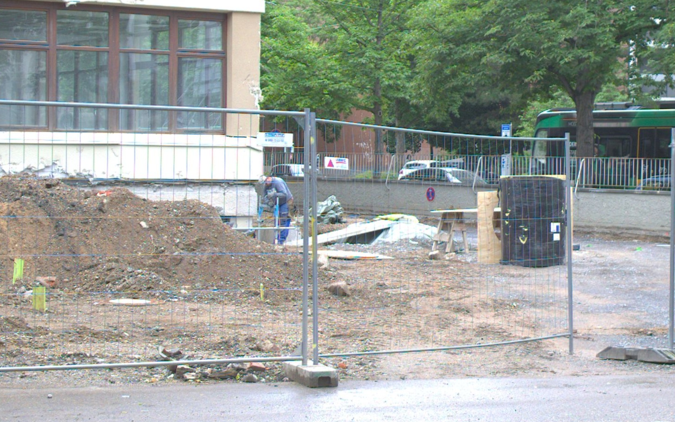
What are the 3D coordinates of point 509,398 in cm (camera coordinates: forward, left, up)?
(1142, -123, -133)

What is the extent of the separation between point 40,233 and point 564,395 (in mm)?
10102

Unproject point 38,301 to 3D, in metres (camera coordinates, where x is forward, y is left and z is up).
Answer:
(17.65, 3.29, -0.99)

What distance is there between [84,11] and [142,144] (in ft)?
9.65

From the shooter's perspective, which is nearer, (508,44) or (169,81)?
(169,81)

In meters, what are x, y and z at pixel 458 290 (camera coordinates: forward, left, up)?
(21.25, -1.60, -1.05)

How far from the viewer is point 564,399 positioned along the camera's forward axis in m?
11.4

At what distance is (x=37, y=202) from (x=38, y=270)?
4.48ft

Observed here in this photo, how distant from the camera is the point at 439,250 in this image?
29.6 meters

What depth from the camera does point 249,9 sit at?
33479mm

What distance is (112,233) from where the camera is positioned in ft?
67.5

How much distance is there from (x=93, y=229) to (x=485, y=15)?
2454 centimetres

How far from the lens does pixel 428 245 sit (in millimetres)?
30382

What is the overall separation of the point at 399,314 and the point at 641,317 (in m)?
2.93

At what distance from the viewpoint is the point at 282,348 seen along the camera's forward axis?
46.2ft

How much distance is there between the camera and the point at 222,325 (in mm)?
15707

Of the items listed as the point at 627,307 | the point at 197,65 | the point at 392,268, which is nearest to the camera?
the point at 627,307

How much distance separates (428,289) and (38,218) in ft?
16.9

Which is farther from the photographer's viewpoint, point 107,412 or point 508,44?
point 508,44

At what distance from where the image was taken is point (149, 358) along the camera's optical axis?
514 inches

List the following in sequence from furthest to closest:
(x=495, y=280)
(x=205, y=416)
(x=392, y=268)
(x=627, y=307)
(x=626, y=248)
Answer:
(x=626, y=248) > (x=392, y=268) > (x=495, y=280) > (x=627, y=307) > (x=205, y=416)

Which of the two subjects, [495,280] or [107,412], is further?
[495,280]

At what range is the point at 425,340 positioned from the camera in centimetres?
1469
